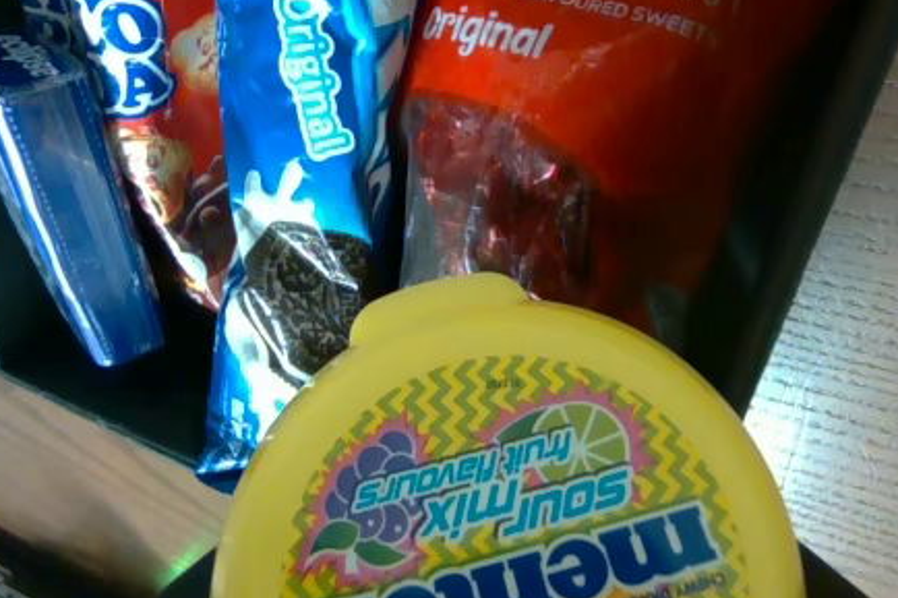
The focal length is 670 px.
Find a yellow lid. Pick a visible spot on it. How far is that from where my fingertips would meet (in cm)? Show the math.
Where the fingertips would meet: at (493, 555), depth ≈ 9.5 cm
Yellow lid: at (507, 526), depth ≈ 6.7 cm
Ahead = object depth − fingertip depth = 6.7 − 9.5 = -2.8 cm
Right of the fingertips ≈ 0.2 cm
Down from the fingertips ≈ -1.3 cm
Total distance = √(ahead² + right² + down²) = √((-2.8)² + 0.2² + (-1.3)²) = 3.1 cm
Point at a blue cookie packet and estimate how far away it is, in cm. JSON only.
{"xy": [19, 81], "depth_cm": 13.6}
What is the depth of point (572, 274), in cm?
14.1
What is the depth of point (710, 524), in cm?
6.8
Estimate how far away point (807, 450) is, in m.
0.186
